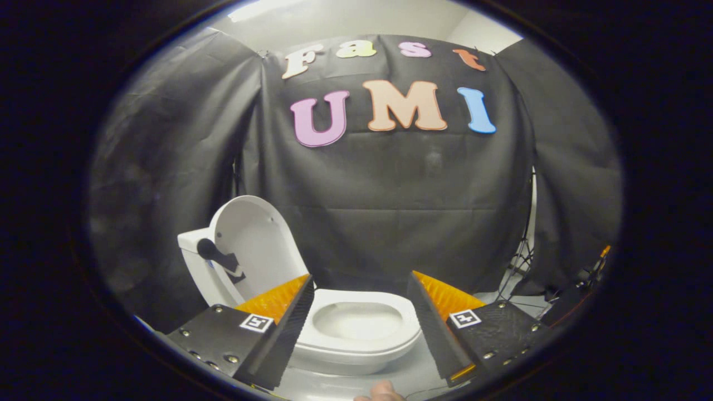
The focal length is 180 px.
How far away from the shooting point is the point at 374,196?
2.448 feet

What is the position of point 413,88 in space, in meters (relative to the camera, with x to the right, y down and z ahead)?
(0.244, -0.639, 0.655)

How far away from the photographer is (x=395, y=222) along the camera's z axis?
29.09 inches

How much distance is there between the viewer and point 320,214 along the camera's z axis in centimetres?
79.5

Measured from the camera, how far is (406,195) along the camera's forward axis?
2.368 ft

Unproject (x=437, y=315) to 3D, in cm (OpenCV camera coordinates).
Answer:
(4.3, 6.9, 7.9)

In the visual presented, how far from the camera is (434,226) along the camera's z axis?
0.709m

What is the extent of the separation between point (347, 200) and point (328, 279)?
0.450 m

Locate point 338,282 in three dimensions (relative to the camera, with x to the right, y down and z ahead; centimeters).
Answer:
(-11.2, 41.3, 81.5)

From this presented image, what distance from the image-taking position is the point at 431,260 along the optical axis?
719mm

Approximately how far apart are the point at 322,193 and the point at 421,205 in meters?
0.428

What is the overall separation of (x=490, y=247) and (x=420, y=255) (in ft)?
1.123

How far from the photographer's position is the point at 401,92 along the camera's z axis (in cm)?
67.4

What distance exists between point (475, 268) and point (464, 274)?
0.062 metres

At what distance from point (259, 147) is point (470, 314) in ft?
3.289

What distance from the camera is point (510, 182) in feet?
2.055

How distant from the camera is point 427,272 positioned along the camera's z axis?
72.6cm

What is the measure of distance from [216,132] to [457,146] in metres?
1.091
